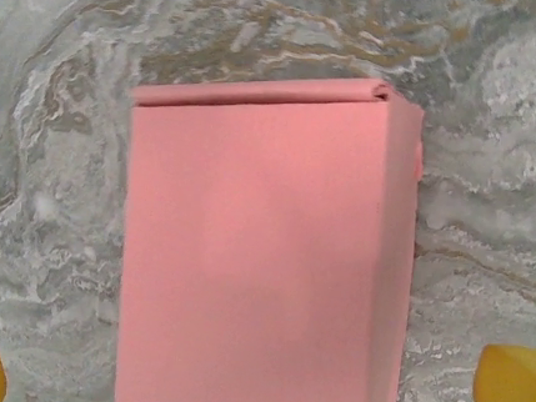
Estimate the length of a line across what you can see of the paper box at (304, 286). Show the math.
Physical size ≈ 10.9 cm
Endpoints: (122, 275), (409, 293)
Size in the image = √((409 − 122)² + (293 − 275)²) = 288 px
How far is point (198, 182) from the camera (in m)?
0.178
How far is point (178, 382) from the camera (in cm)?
18.2
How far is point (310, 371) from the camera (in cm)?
15.3
